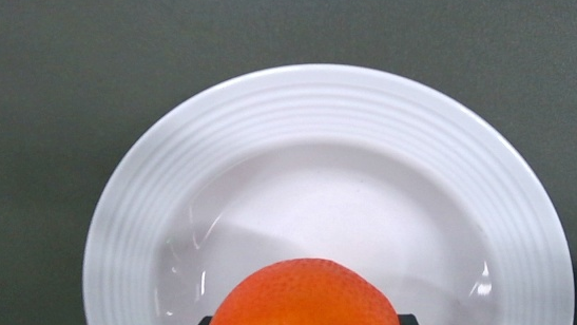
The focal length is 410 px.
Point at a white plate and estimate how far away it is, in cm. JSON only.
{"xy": [358, 167], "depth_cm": 18.7}
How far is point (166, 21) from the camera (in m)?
0.192
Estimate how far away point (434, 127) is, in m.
0.170
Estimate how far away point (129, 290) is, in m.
0.191
